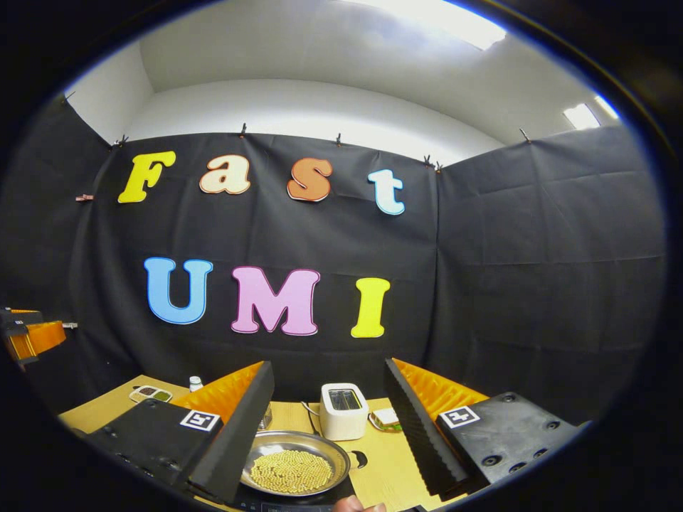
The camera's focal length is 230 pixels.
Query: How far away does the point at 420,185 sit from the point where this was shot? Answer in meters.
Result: Approximately 1.066m.
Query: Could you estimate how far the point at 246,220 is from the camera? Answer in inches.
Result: Approximately 30.9in.
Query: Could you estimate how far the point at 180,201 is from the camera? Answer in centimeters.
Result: Approximately 70.4cm.
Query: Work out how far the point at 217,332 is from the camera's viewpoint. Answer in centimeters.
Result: Approximately 72.5cm.
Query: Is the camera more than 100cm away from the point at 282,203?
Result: No.
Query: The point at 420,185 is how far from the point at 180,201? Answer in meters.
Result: Approximately 1.096m.
